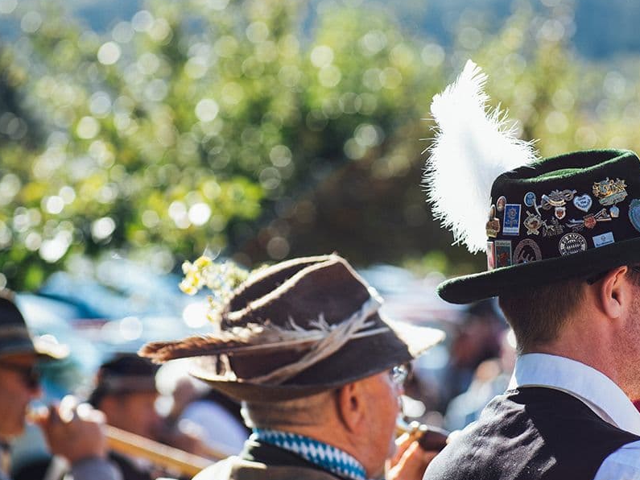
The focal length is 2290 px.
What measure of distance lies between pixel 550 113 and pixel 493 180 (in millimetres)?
24584

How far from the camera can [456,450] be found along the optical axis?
4224mm

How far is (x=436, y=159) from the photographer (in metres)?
4.83

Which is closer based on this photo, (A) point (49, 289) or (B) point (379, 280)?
(A) point (49, 289)

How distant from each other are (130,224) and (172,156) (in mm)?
10104

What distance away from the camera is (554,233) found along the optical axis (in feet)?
13.6

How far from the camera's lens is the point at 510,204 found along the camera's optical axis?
4.31 metres

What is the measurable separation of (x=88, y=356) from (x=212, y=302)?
10615 mm

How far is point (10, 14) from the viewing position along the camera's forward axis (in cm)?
2585

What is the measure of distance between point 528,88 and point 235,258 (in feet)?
28.4

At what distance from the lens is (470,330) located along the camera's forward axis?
2336 centimetres

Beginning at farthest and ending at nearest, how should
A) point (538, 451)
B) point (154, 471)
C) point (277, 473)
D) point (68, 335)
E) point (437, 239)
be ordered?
point (437, 239), point (68, 335), point (154, 471), point (277, 473), point (538, 451)

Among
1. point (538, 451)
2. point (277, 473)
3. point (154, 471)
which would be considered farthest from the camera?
point (154, 471)

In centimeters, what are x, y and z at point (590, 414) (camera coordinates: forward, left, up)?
(399, -47, -30)

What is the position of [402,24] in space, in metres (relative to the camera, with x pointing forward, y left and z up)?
(36.05, -1.31, 3.40)

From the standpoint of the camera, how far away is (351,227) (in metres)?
24.8

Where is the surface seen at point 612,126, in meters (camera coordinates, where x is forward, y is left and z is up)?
(42.48, -5.44, 2.11)

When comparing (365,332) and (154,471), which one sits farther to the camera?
(154,471)

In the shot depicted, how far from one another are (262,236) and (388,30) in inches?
405

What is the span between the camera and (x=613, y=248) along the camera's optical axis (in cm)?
402

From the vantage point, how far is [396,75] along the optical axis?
90.7 feet

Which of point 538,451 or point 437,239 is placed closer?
point 538,451

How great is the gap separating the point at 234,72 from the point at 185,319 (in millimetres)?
17224
